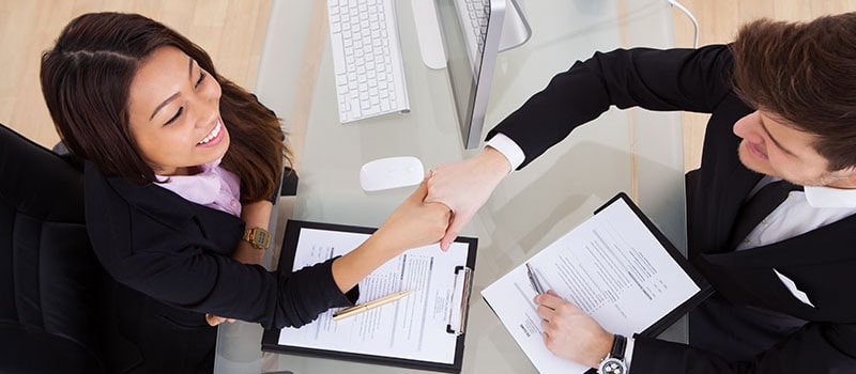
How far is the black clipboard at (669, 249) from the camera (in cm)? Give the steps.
Edge pixels: (592, 212), (681, 317)
Real span ≈ 22.8 cm
Apparent span = √((681 - 592)² + (317 - 212)²) = 138 px
Focal length ≈ 680 px
Distance = focal length · real span / apparent span = 680 · 22.8 / 138 = 112.3 cm
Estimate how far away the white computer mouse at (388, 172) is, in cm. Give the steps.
Edge pixels: (358, 177), (425, 168)
Real span ≈ 13.3 cm
Apparent span = √((425 - 358)² + (177 - 168)²) = 68 px
Distance = focal length · real span / apparent span = 680 · 13.3 / 68 = 133.0 cm
